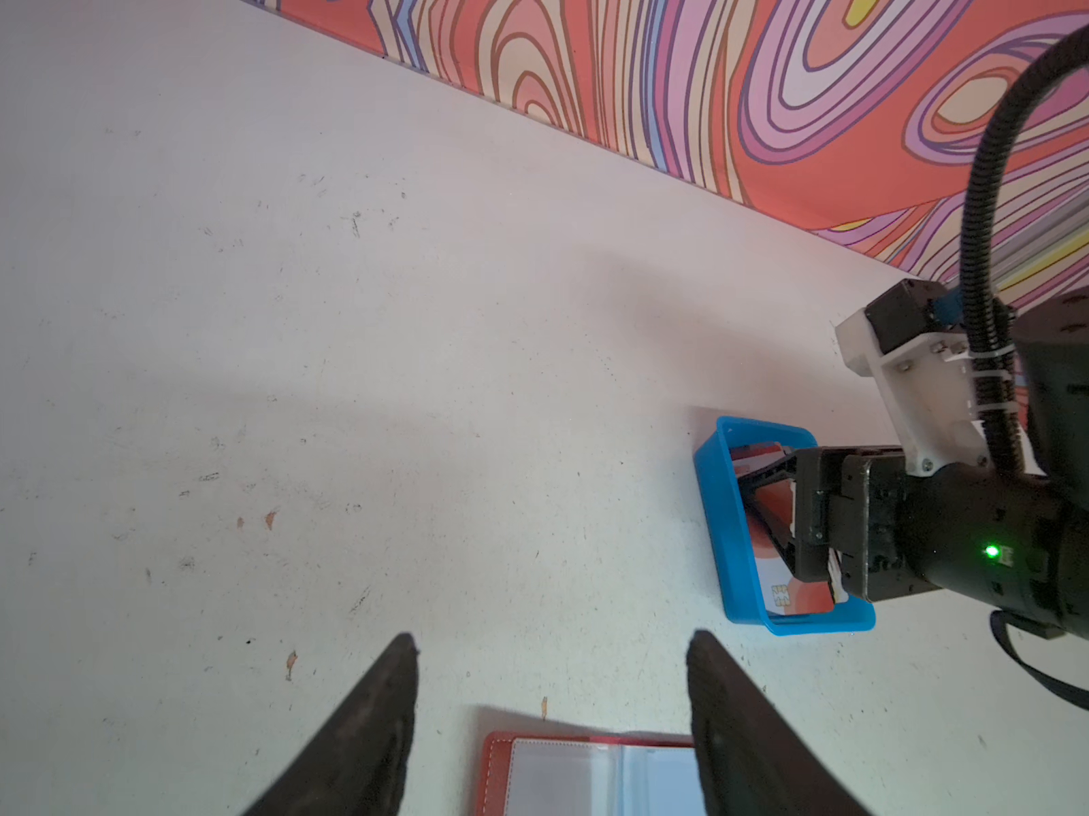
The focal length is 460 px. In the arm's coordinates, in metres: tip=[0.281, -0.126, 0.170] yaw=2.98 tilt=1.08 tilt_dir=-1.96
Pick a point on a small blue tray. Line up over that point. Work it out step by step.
Small blue tray: pixel (851, 616)
Going straight down, the gripper lands at: (418, 695)
Error right in the picture: about 0.251 m
Error up in the picture: about 0.040 m
Picture right, in the arm's axes = (cos(yaw), sin(yaw)) = (cos(2.98), sin(2.98)) = (-0.987, 0.161)
Picture up, in the arm's axes = (-sin(yaw), cos(yaw)) = (-0.161, -0.987)
Move = error right * picture right + error up * picture up = 0.251 * (-0.987, 0.161) + 0.040 * (-0.161, -0.987) = (-0.254, 0.001) m
Target = tip + move = (0.281, -0.126) + (-0.254, 0.001) = (0.027, -0.125) m
Distance to move = sqrt((-0.254)^2 + 0.001^2) = 0.254 m
Already lined up (within 0.02 m)? 0.254 >= 0.02, so no
